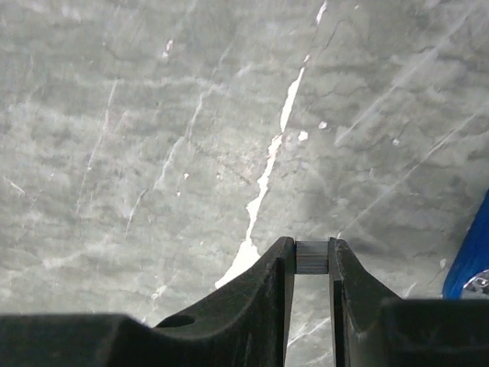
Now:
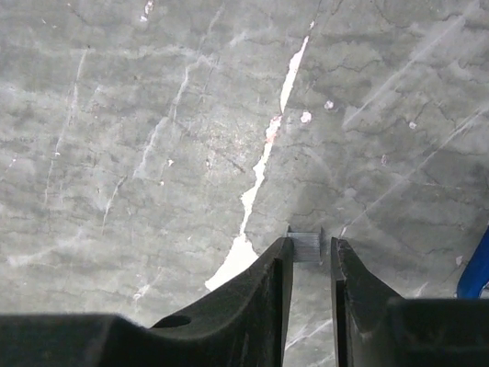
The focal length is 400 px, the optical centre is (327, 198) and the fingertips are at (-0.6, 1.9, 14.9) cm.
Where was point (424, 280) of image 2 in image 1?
[411, 281]
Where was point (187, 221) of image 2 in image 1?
[200, 227]
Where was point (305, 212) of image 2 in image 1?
[303, 219]
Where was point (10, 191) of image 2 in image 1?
[48, 201]
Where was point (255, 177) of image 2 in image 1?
[259, 188]
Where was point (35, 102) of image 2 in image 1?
[72, 124]
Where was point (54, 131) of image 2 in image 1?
[87, 150]
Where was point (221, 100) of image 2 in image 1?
[229, 122]
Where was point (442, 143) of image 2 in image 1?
[423, 157]
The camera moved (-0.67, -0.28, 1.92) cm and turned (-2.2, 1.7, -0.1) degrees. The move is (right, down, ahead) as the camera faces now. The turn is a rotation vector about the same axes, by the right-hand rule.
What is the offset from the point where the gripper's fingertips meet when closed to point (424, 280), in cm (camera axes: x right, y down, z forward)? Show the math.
Same point in image 1: (411, 281)
Lens distortion: small
Corrected for the turn = (411, 281) rotated by (2.2, -1.7, 0.1) degrees = (398, 265)
Disparity in x = 398 - 424 = -26 px
Pixels from centre = 398 - 327 = 71 px
Depth = (focal length × move right - pixels from centre × move ahead) / disparity = (400 × (-0.67) - 71 × 1.92) / (-26) = (-268 - 136.32) / (-26) = -404.32 / (-26) = 15.6 cm
Right of the camera = (x - centre x) × depth / focal length = (424 - 327) × 15.6 / 400 = 3.8 cm
Down from the camera = (y - centre y) × depth / focal length = (280 - 198) × 15.6 / 400 = 3.2 cm
From the fingertips = (right, down, depth) - fingertips = (3.8, 3.2, 15.6) - (-0.6, 1.9, 14.9) = (4.4, 1.3, 0.7) cm
Between the fingers? maybe
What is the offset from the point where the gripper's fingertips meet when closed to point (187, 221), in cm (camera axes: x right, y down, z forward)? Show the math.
Same point in image 1: (200, 227)
Lens distortion: small
Corrected for the turn = (200, 227) rotated by (2.2, -1.7, 0.1) degrees = (187, 212)
Disparity in y = 212 - 221 = -9 px, too small to triangulate
Depth by eye ≈ 15.4 cm
Right of the camera = (x - centre x) × depth / focal length = (187 - 327) × 15.4 / 400 = -5.4 cm
Down from the camera = (y - centre y) × depth / focal length = (221 - 198) × 15.4 / 400 = 0.9 cm
From the fingertips = (right, down, depth) - fingertips = (-5.4, 0.9, 15.4) - (-0.6, 1.9, 14.9) = (-4.8, -1.0, 0.5) cm
Between the fingers? maybe
